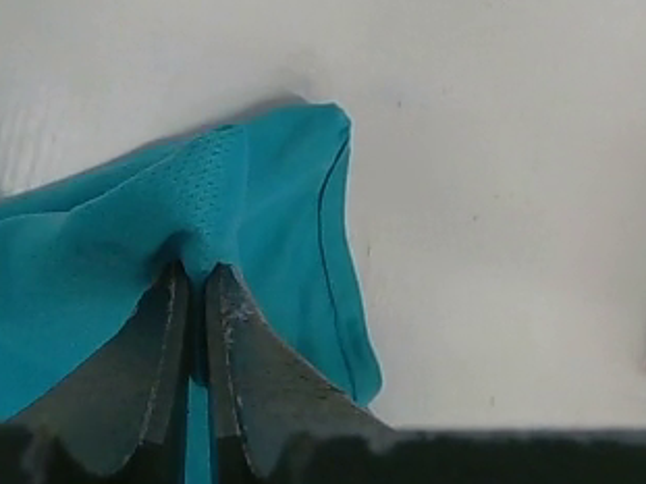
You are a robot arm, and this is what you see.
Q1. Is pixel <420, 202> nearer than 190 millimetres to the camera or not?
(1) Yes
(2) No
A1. 2

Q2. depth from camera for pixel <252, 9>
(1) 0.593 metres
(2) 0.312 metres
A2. 2

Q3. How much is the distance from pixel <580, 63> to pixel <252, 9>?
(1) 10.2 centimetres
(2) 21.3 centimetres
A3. 2

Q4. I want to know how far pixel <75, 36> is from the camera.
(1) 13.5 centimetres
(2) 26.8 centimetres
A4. 2

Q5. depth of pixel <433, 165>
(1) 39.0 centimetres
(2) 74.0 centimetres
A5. 1

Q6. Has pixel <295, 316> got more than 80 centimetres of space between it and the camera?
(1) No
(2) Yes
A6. 1

